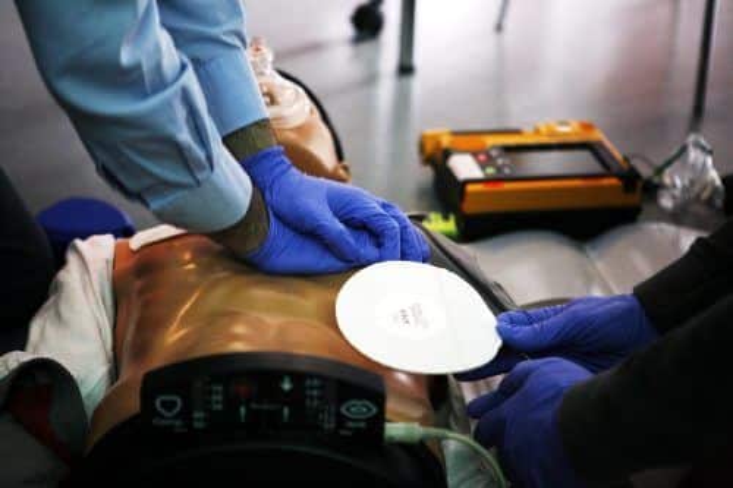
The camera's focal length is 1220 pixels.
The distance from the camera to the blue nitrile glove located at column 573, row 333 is 122 centimetres.
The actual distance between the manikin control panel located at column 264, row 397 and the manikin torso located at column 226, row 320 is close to 15 centimetres.
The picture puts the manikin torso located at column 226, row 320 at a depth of 110 centimetres.
